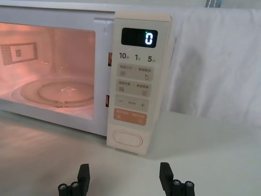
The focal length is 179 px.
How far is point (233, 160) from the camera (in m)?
0.367
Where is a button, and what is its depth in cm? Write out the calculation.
Position in the image: (127, 139)
Endpoints: (112, 134), (142, 142)
Size in the image = sqrt((142 - 112)^2 + (142 - 134)^2) = 31 px
Actual size ≈ 5.7 cm
Distance = focal length * actual size / size in the image = 179 * 5.7 / 31 = 32.9 cm
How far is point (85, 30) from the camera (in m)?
0.277
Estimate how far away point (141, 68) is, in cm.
27.4
